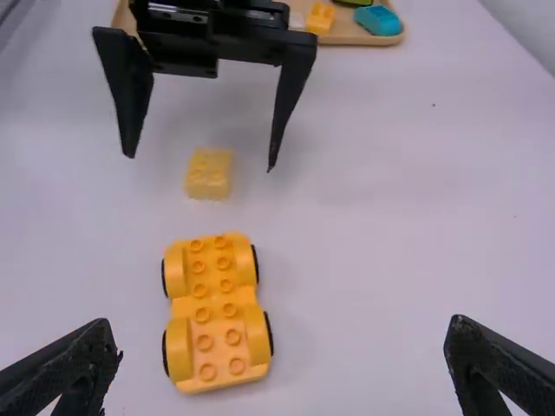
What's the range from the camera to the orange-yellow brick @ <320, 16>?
17.2 inches

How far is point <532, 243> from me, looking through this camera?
10.6 inches

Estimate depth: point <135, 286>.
9.1 inches

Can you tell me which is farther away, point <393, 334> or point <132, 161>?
point <132, 161>

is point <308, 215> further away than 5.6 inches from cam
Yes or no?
yes

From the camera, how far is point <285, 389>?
7.8 inches

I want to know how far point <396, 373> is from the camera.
8.1 inches

